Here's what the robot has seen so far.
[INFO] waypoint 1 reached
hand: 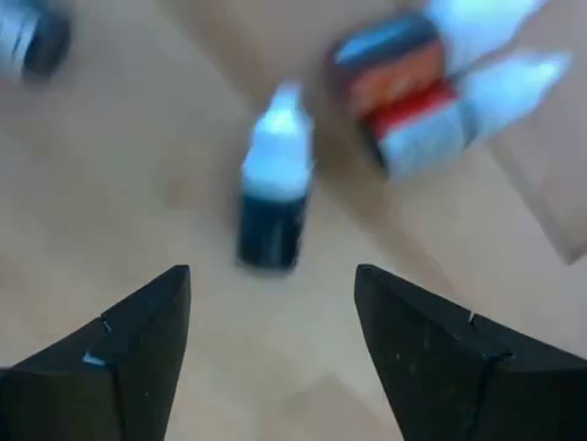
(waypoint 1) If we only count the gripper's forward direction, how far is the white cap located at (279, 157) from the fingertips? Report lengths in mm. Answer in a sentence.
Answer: For the fingertips to be even with the white cap located at (279, 157), the arm must advance 6 mm.
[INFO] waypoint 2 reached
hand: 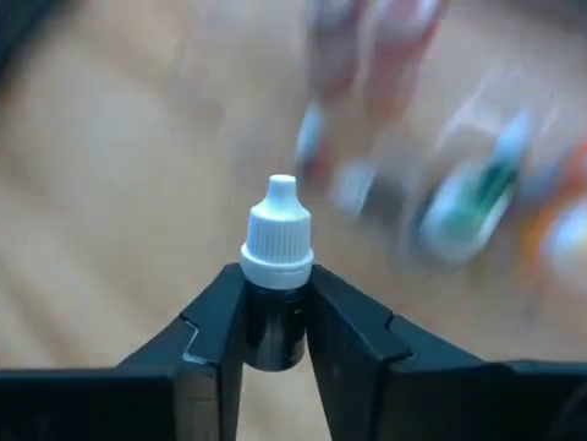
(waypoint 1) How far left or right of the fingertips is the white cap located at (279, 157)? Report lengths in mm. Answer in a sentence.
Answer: With respect to the gripper tips, the lateral displacement of the white cap located at (279, 157) is 2 mm left.
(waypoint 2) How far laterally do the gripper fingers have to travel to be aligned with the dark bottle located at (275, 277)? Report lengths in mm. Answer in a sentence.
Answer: The off-center distance of the dark bottle located at (275, 277) from the gripper centerline is 3 mm left.
